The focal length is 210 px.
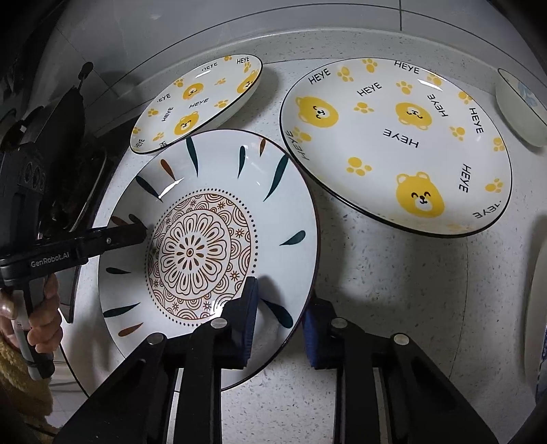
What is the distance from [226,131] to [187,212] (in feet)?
0.258

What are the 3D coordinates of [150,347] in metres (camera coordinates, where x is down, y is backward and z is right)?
(0.046, -0.062, -0.049)

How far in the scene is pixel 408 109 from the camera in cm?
16.2

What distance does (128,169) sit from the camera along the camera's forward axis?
9.81 inches

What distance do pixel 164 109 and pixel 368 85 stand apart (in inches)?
11.68

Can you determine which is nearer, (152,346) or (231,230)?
(152,346)

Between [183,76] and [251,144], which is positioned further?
[183,76]

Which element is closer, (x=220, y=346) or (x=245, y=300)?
(x=220, y=346)

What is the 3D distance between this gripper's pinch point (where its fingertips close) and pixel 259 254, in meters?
0.027

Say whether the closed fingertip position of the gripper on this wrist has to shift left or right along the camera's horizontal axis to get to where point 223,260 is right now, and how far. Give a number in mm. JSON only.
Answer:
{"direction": "left", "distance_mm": 40}

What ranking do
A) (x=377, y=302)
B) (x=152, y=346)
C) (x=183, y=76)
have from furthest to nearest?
1. (x=183, y=76)
2. (x=377, y=302)
3. (x=152, y=346)

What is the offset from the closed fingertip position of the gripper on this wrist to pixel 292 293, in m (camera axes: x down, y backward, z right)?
(-0.001, 0.017, 0.009)

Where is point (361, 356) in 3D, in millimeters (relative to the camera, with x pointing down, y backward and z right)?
(45, -60, 31)

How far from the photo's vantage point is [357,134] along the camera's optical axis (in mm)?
169

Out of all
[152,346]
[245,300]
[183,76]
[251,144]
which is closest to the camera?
[152,346]

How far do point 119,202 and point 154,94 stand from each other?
29.7 centimetres

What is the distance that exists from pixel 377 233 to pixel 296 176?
0.073 meters

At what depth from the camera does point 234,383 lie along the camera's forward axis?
0.304 ft

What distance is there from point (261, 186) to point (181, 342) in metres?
0.118

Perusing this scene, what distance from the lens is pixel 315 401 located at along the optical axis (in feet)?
0.385

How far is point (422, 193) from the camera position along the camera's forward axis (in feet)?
0.458

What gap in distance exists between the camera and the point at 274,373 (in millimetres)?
132

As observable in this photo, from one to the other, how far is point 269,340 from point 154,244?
0.461 feet

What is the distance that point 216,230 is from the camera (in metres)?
0.164

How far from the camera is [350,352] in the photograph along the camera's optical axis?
0.063 metres

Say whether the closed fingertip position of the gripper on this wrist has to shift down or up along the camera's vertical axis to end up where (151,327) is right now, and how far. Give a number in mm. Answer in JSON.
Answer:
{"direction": "down", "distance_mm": 46}

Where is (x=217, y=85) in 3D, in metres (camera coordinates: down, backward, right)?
(-0.210, -0.244, -0.083)
